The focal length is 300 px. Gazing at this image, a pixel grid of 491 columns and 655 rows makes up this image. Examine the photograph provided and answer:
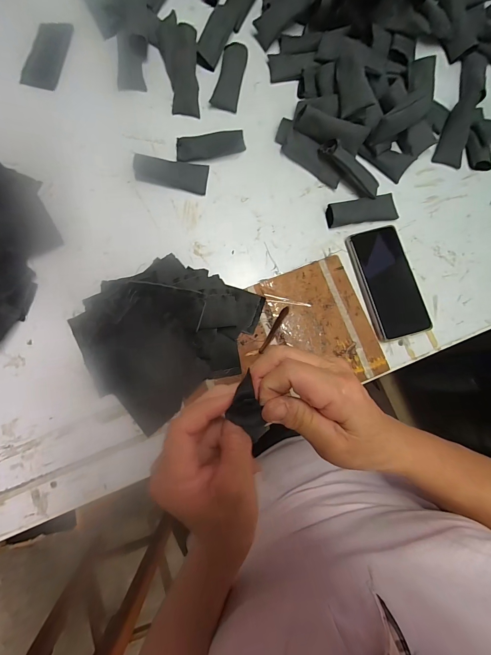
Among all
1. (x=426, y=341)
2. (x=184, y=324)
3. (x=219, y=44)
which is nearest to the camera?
(x=184, y=324)

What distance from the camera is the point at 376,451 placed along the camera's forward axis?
0.643 ft

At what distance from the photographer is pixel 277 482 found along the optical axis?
35.3 cm

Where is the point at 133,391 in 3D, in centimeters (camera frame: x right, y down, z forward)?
(-14.1, 8.1, 37.9)

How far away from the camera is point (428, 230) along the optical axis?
45.5 centimetres

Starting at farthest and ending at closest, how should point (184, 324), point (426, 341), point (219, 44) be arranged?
point (219, 44), point (426, 341), point (184, 324)

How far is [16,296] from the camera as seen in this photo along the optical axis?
1.313 ft

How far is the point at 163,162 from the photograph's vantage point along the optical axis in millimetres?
439

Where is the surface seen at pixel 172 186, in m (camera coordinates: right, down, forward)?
(-0.107, -0.208, 0.446)

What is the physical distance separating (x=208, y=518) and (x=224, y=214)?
0.387 metres

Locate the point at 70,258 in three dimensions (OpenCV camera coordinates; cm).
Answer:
(-24.4, -9.6, 42.2)

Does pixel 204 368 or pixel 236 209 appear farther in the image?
pixel 236 209

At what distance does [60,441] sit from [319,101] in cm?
59.3

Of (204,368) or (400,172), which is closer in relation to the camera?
(204,368)

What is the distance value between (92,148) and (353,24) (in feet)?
1.407

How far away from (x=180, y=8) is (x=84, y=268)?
46.6 centimetres

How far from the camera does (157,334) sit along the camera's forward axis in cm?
37.5

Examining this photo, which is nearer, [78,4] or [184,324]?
[184,324]

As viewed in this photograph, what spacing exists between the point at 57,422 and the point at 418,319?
500 mm

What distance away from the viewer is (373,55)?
1.479ft

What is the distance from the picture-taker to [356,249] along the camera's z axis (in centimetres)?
43.3

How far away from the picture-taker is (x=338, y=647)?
180mm

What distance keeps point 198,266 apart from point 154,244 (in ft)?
0.238
